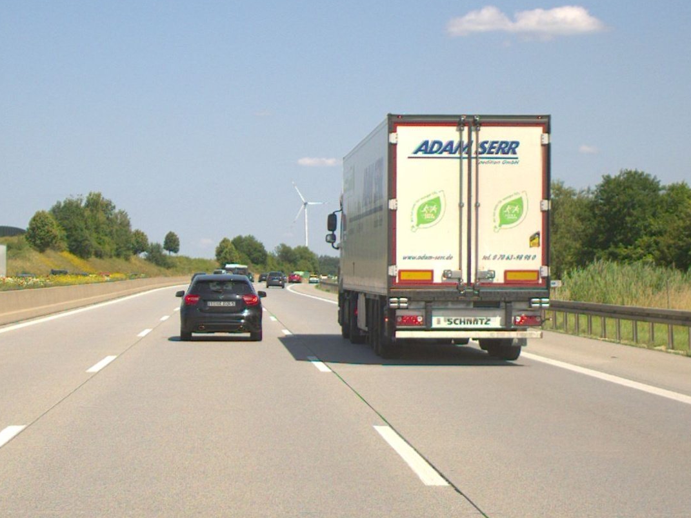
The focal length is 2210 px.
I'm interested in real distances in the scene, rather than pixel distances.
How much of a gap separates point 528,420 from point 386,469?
554 centimetres

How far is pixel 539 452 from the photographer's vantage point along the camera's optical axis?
59.7ft

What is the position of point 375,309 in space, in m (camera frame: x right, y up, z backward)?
(0.62, -1.01, -44.81)

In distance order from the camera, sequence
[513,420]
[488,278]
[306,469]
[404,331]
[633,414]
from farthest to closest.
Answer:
[404,331] → [488,278] → [633,414] → [513,420] → [306,469]

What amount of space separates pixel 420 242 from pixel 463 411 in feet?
36.8

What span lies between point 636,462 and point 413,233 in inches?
660

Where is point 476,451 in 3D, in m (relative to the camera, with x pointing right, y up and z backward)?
(1.07, -1.57, -18.17)

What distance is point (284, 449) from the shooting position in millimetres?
18275

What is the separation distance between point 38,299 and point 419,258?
1306 inches

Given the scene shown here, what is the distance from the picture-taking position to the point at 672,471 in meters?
16.8

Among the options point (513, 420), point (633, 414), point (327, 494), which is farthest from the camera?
point (633, 414)

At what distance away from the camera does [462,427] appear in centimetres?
2106

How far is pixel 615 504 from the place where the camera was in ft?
47.0

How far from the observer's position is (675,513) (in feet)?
45.4

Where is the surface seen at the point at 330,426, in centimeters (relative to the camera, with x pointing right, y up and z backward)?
(-15, -156, -2071)

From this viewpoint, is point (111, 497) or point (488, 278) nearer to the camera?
point (111, 497)

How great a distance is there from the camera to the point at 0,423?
2101 cm

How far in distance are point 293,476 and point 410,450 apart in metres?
2.79

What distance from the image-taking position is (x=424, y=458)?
57.5ft

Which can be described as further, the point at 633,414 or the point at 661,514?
the point at 633,414

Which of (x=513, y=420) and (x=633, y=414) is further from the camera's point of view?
(x=633, y=414)

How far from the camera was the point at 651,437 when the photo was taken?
2014 centimetres

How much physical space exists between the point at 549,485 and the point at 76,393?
11.6m
